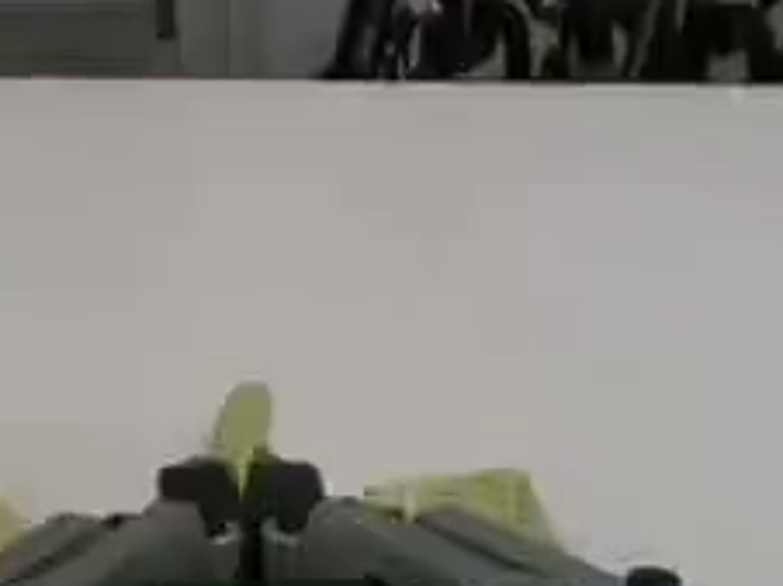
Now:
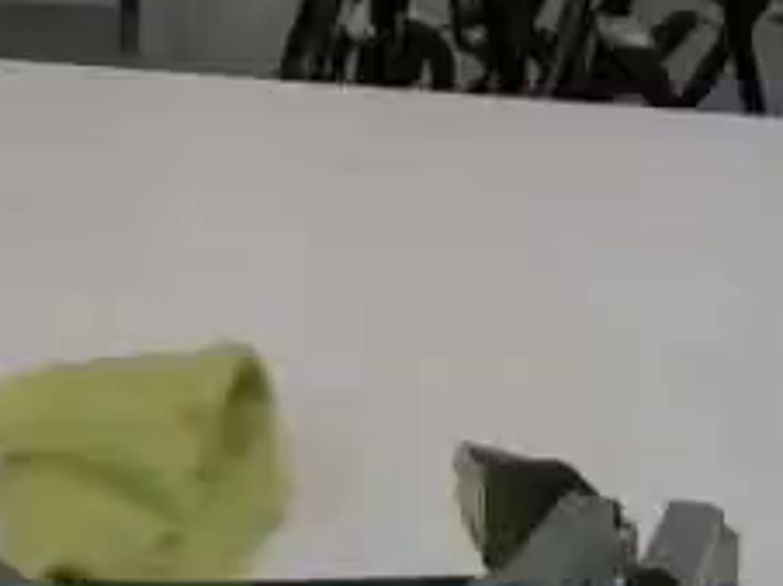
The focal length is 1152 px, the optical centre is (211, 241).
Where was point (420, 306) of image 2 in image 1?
[545, 388]
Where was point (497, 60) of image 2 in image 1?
[576, 26]
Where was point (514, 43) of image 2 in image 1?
[595, 7]
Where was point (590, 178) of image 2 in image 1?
[736, 186]
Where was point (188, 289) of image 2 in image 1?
[240, 380]
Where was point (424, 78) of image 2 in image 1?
[497, 53]
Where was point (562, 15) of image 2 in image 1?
out of view
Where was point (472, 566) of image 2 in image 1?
out of view
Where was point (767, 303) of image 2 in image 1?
out of view
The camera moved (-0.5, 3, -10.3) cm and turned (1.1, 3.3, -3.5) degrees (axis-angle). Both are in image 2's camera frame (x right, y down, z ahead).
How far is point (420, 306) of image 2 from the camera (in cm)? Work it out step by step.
Same point in image 1: (545, 388)
Lens distortion: small
Corrected for the turn = (545, 388) rotated by (-1.1, -3.3, 3.5) degrees = (465, 426)
Shift in y = 426 − 306 = 120 px
Pixels from centre = 426 − 241 = 185 px
Depth = (focal length × move down − pixels from centre × move ahead) ÷ shift = (1152 × 3 − 185 × (-10.3)) ÷ 120 = (3456 − (-1905.5)) ÷ 120 = 5361.5 ÷ 120 = 44.7 cm
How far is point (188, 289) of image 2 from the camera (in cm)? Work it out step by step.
Same point in image 1: (240, 380)
Lens distortion: small
Corrected for the turn = (240, 380) rotated by (-1.1, -3.3, 3.5) degrees = (164, 402)
Shift in y = 402 − 289 = 113 px
Pixels from centre = 402 − 241 = 161 px
Depth = (focal length × move down − pixels from centre × move ahead) ÷ shift = (1152 × 3 − 161 × (-10.3)) ÷ 113 = (3456 − (-1658.3)) ÷ 113 = 5114.3 ÷ 113 = 45.3 cm
